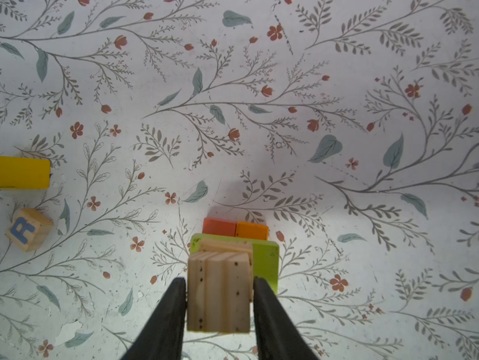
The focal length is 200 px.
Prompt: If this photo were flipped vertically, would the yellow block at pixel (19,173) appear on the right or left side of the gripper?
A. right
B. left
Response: B. left

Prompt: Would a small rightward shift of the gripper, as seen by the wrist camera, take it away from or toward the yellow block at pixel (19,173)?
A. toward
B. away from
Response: B. away from

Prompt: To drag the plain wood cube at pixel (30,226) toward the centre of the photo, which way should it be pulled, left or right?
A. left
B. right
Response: B. right

